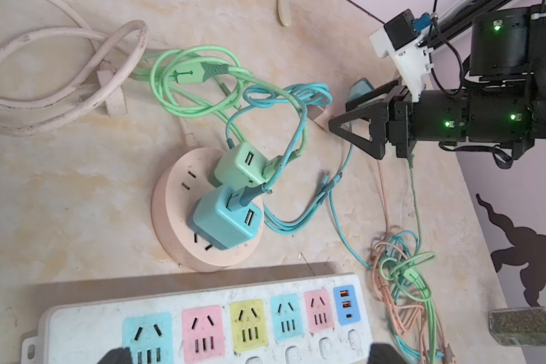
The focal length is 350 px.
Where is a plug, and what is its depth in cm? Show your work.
Position in the image: (227, 222)
Edge pixels: (200, 199), (253, 237)
Size in the image = √((253 - 200)² + (237 - 199)²) = 65 px
Actual size ≈ 4.9 cm
Depth = focal length · actual size / size in the image = 350 · 4.9 / 65 = 26.4 cm
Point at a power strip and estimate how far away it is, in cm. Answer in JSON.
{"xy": [223, 345], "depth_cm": 26.2}
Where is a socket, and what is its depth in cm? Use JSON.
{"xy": [248, 319], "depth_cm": 28.1}
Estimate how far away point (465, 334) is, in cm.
52.9
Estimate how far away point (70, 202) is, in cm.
25.9
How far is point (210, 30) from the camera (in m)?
0.417
